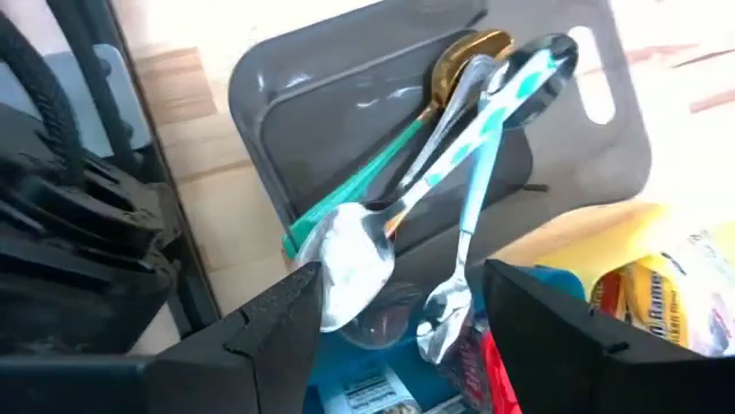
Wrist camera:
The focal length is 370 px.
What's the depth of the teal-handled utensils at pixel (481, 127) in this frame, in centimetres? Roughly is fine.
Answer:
The camera is 20 centimetres from the teal-handled utensils at pixel (481, 127).
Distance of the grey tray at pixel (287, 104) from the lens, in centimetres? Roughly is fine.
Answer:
23 centimetres from the camera.
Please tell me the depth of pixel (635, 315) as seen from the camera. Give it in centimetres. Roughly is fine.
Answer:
Close to 26 centimetres.
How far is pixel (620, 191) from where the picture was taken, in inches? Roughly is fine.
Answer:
It's about 12 inches away.
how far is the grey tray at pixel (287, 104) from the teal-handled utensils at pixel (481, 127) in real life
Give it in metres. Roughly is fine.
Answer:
Around 0.12 metres.
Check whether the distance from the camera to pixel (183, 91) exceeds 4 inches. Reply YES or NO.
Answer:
YES
